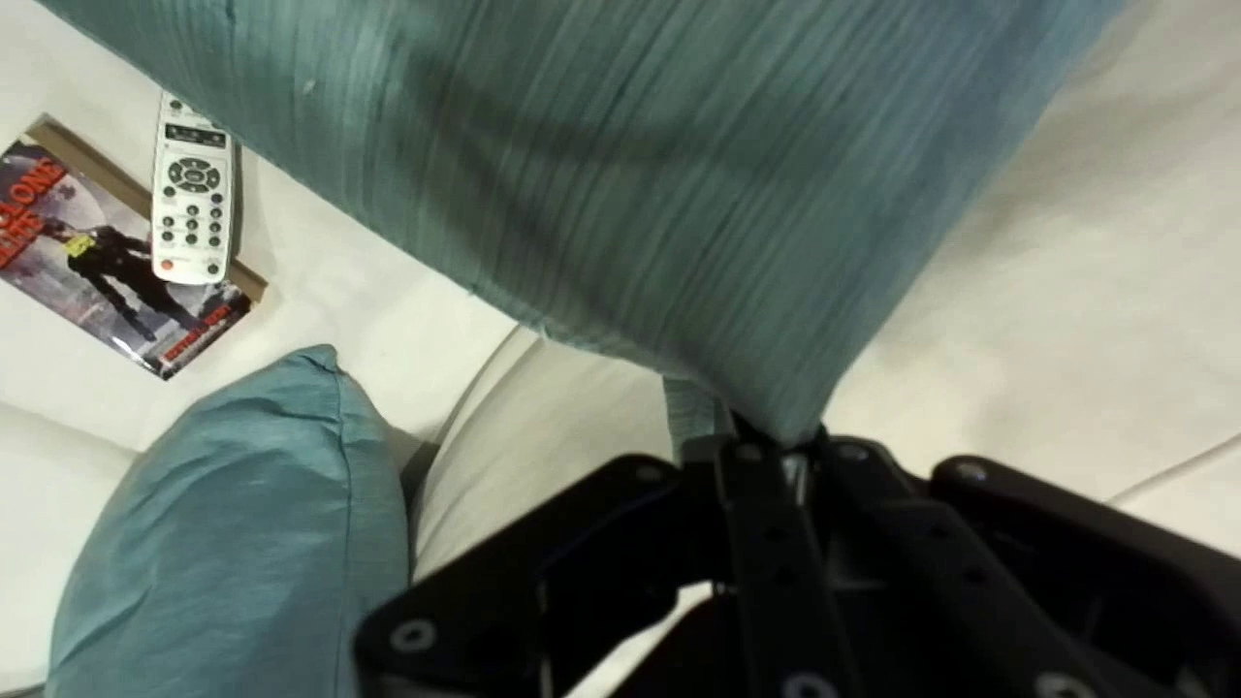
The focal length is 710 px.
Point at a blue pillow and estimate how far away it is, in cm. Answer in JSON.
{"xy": [243, 558], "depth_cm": 52.2}
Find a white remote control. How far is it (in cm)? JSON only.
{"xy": [196, 156], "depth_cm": 48.0}
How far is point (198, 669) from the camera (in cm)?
46.8
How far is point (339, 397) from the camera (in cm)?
61.9
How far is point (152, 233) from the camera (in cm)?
49.7
